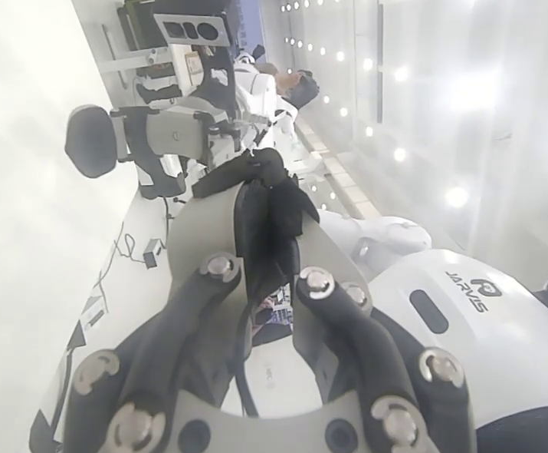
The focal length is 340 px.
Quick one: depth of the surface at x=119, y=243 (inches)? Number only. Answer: 88.3
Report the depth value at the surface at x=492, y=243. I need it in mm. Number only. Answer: 4830
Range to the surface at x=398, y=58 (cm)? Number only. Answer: 548.8
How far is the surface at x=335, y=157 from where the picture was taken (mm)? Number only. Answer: 7108
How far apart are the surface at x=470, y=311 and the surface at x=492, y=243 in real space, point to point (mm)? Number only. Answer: 5251
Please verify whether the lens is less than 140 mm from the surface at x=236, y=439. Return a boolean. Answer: True
